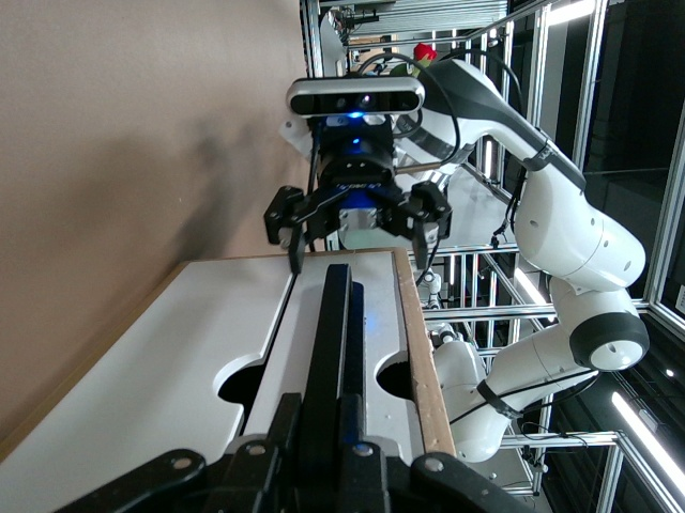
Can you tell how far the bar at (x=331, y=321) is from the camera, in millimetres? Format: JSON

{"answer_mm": 203}

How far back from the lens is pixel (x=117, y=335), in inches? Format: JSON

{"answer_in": 11.0}

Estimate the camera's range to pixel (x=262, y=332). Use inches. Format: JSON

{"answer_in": 10.1}

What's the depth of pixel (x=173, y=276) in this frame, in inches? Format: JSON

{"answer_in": 14.2}

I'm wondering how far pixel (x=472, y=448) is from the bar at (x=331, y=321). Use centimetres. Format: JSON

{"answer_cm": 67.4}

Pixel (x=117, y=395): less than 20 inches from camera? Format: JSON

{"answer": true}

